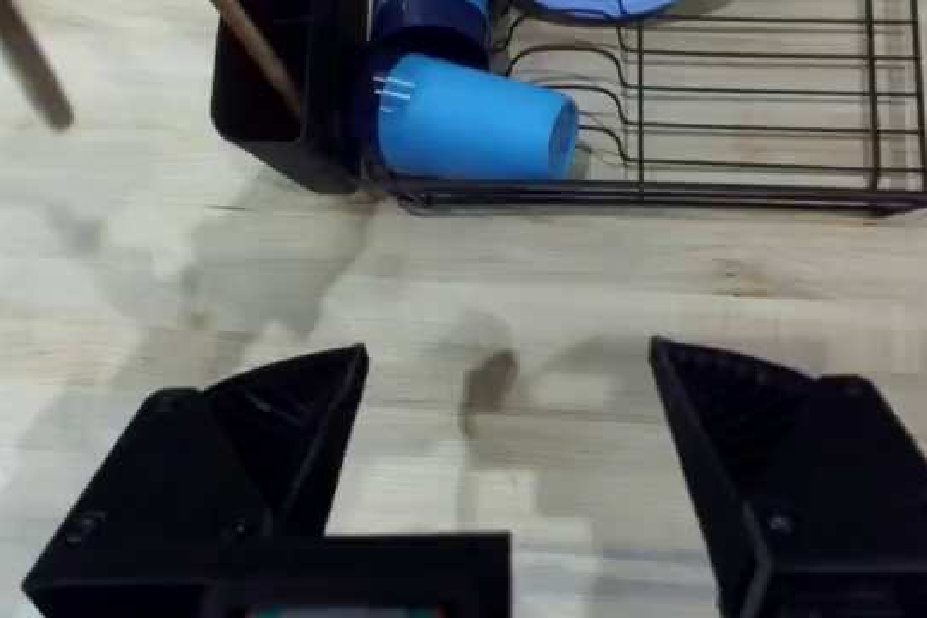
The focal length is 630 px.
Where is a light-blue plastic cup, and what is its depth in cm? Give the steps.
Position in the image: (476, 126)
Edge pixels: (368, 110), (578, 131)
Apparent span = sqrt((578 - 368)^2 + (131 - 110)^2) = 211 px
Physical span ≈ 12.3 cm
Distance = focal length * physical span / apparent span = 630 * 12.3 / 211 = 36.7 cm
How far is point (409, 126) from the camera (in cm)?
36.4
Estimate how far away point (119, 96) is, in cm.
47.9
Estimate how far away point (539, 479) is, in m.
0.423
